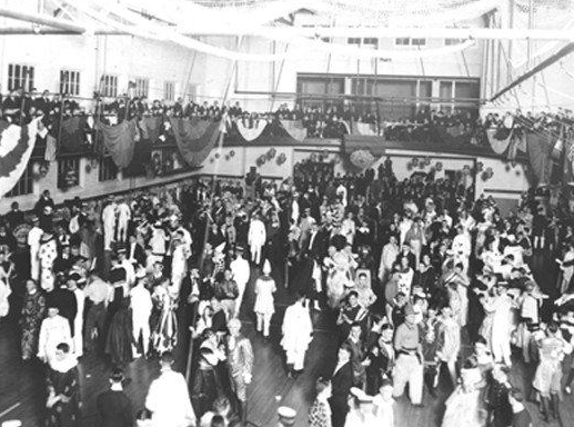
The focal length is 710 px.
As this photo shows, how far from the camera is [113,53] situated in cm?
2453

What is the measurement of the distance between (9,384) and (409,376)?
5598mm

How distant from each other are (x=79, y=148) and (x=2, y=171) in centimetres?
472

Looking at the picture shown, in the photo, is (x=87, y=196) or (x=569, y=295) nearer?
(x=569, y=295)

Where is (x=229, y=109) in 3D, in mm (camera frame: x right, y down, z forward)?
(-2232, -4017, 27721)

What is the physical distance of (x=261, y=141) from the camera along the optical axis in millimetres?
28207

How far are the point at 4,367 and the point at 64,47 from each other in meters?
12.7

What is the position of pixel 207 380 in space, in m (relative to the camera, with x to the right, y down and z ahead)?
(-0.93, 1.95, 8.38)

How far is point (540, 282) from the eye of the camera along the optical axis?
1453 centimetres

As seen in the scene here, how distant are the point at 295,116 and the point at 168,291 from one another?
1858 cm

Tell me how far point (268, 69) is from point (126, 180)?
11.6 metres

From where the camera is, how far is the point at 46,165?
732 inches

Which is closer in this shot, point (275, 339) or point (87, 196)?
point (275, 339)

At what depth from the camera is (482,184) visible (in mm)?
27995

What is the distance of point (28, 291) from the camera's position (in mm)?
10373

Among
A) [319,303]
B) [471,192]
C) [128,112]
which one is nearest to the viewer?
[319,303]

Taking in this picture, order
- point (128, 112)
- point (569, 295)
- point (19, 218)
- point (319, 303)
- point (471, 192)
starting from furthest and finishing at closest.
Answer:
point (471, 192)
point (128, 112)
point (19, 218)
point (319, 303)
point (569, 295)

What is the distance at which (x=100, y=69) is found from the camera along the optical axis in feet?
76.6

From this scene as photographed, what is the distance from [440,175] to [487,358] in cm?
2063

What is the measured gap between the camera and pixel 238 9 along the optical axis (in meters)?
12.5

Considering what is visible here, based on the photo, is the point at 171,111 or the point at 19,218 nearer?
the point at 19,218

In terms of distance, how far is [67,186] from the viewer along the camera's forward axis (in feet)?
68.1

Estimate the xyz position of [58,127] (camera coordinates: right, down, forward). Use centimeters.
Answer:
(-560, -211, 1766)
